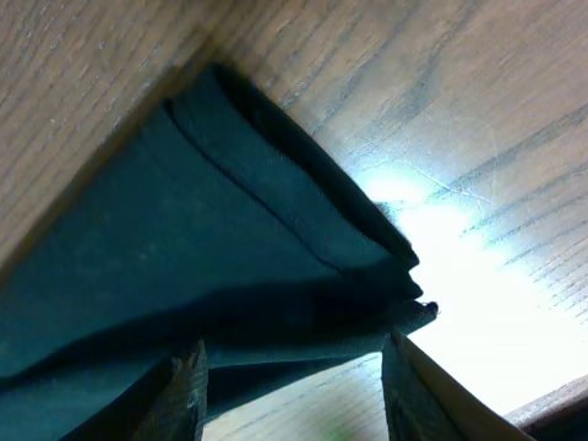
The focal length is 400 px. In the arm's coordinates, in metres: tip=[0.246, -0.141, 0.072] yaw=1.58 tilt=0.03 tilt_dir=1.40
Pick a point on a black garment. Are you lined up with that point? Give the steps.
Black garment: at (223, 244)
Spot straight below the gripper: (287, 224)
Gap right in the image ≈ -0.027 m
Gap up in the image ≈ -0.010 m
Image right, in the arm's axes = (cos(yaw), sin(yaw)) = (cos(1.58), sin(1.58)) = (-0.009, 1.000)
Image up, in the arm's axes = (-sin(yaw), cos(yaw)) = (-1.000, -0.009)
Move = gap right · image right + gap up · image up = -0.027 · (-0.009, 1.000) + (-0.010) · (-1.000, -0.009) = (0.010, -0.027) m
Target = tip + move = (0.246, -0.141) + (0.010, -0.027) = (0.256, -0.168) m
Length of the move = √(0.010² + (-0.027)²) = 0.029 m
Lined up (within 0.02 m)? 0.029 ≥ 0.02, so no
